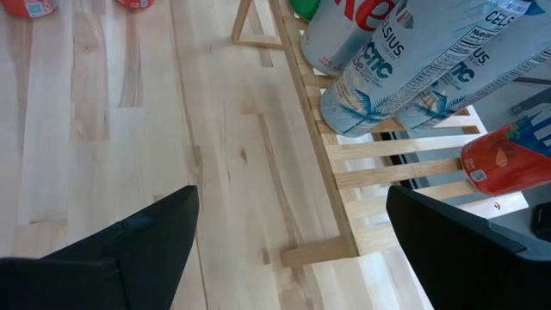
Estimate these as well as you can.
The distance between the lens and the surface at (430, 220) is 8.2 centimeters.
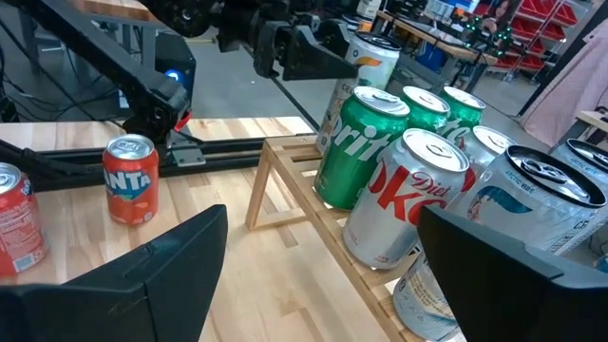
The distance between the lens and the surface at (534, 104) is 362.5 centimeters.
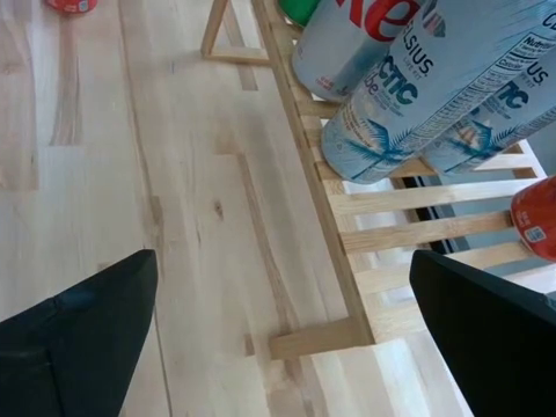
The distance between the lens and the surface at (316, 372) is 37.6 centimeters.
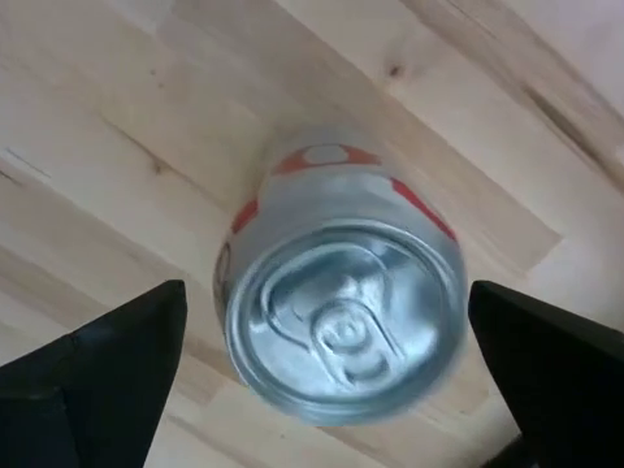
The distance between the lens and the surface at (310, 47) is 18.5 centimeters.
